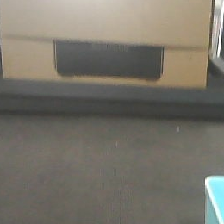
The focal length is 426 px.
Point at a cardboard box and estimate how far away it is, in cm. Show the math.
Pixel: (104, 32)
Endpoints: (0, 28), (209, 36)
Apparent span = √((209 - 0)² + (36 - 28)²) = 209 px
Real span ≈ 44.5 cm
Distance from the camera = focal length × real span / apparent span = 426 × 44.5 / 209 = 90.7 cm
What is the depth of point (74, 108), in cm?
90.6
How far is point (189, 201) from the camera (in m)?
0.644
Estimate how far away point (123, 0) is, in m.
0.895
